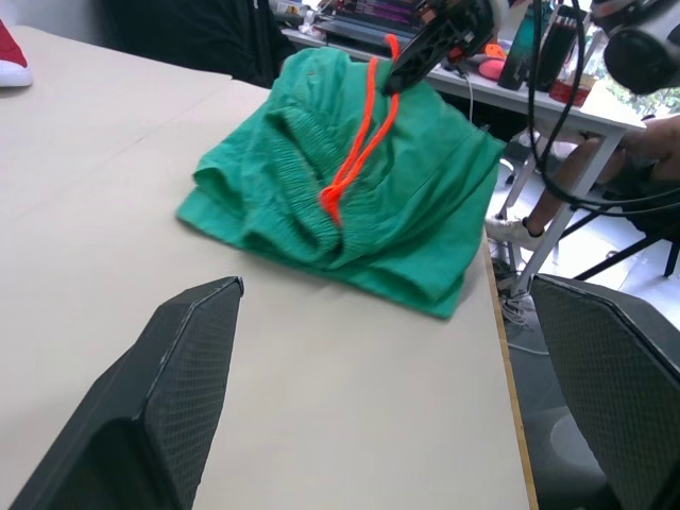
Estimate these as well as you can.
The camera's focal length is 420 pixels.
Question: Can you estimate how far the point at [361, 192] is from point [291, 258]?
Answer: Best guess: 2.9 in.

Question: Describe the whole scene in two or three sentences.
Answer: A green garment with a bright orange drawstring lies on a pale tabletop, and a second dark robot gripper is at the drawstring. Two dark gripper fingers reach in from the bottom corners of the view. In the background there is a cluttered desk, some cables and part of a seated person.

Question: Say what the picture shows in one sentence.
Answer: The picture shows a robot workspace where a green piece of clothing with an orange drawstring rests on a light-coloured table.

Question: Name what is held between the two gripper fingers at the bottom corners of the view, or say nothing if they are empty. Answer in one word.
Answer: Nothing

Question: I'd like the distance from the camera to point [601, 318].
Answer: Estimated at 3.0 in.

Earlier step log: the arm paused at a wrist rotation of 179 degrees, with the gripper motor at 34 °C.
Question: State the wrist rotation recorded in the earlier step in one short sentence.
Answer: The wrist rotation was 179 degrees.

Question: What's the depth to the point at [361, 192]?
Answer: About 12.9 in.

